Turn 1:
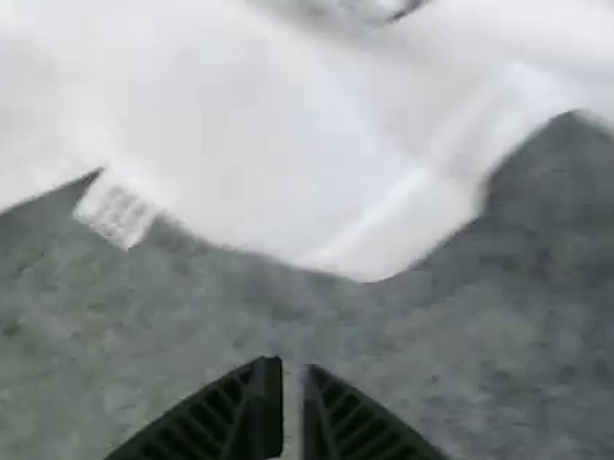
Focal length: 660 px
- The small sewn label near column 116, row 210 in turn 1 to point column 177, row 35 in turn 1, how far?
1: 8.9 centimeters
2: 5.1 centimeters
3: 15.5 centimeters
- 2
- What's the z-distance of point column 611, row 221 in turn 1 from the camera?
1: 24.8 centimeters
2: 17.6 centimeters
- 2
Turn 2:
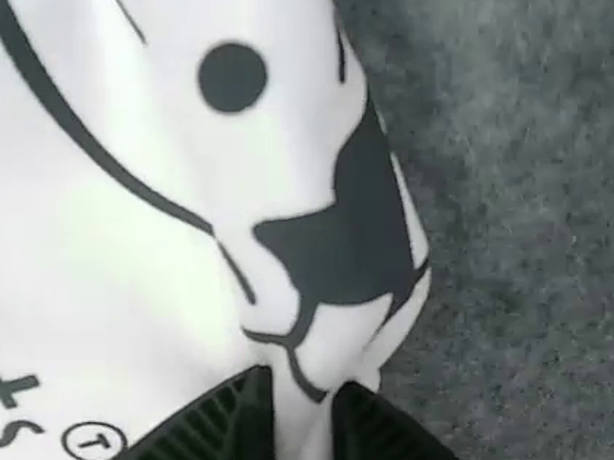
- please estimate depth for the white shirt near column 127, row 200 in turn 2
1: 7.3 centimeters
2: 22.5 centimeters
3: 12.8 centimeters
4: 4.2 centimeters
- 3
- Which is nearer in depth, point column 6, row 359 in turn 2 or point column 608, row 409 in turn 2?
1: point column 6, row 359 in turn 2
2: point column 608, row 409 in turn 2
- 1
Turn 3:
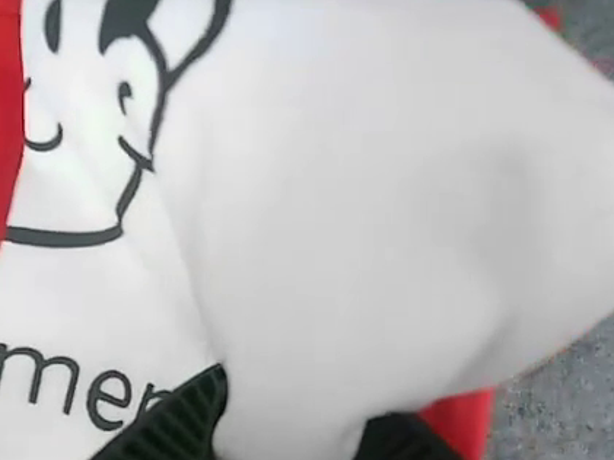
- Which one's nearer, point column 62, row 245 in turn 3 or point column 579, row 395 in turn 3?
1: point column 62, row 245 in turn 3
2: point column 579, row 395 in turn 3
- 1
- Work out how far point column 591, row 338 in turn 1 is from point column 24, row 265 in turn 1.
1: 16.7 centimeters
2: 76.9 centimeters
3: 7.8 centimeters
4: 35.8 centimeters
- 1
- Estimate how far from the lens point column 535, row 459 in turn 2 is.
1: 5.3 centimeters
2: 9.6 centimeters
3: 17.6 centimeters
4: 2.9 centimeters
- 3
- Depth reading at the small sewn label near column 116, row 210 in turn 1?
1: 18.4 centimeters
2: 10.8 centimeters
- 1
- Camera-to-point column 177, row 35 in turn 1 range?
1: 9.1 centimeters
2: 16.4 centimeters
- 2
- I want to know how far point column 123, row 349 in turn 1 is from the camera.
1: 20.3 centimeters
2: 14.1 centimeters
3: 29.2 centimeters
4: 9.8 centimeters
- 1
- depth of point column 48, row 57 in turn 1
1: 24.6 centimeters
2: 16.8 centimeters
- 2
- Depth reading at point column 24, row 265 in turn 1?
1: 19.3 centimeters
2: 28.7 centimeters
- 1
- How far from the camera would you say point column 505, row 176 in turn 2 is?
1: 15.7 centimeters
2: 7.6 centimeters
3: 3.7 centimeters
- 1
